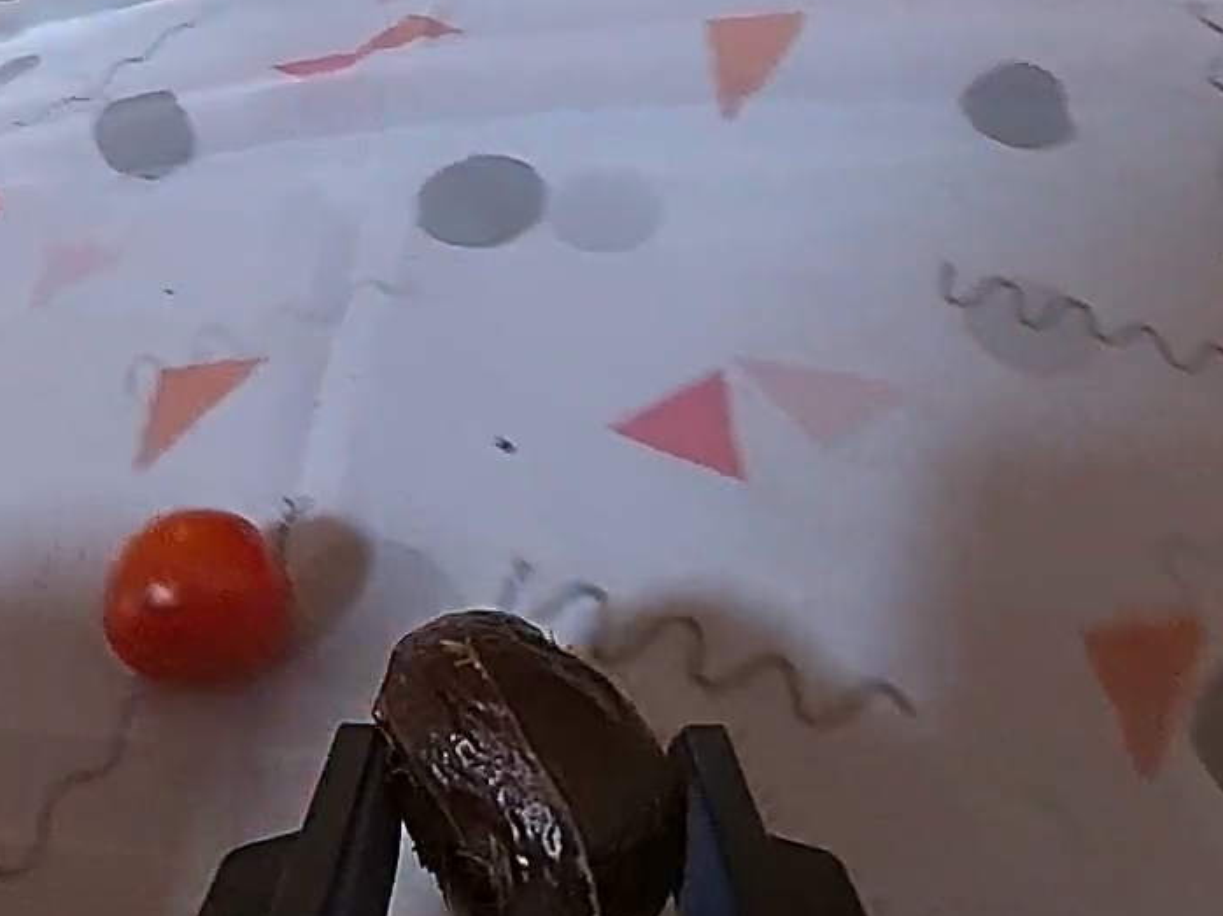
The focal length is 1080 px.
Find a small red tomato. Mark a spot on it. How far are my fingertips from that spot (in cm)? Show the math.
Where the fingertips would meet: at (537, 762), depth ≈ 12.9 cm
Small red tomato: at (197, 599), depth ≈ 15.8 cm
Forward = object depth − fingertip depth = 15.8 − 12.9 = 2.9 cm
Right of the fingertips ≈ -5.1 cm
Down from the fingertips ≈ -1.6 cm
Distance = √(forward² + right² + down²) = √(2.9² + (-5.1)² + (-1.6)²) = 6.1 cm
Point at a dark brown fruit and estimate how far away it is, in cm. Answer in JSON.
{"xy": [530, 806], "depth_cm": 9.9}
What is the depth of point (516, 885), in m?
0.098
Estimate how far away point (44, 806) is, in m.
0.156
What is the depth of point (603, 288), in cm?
22.8
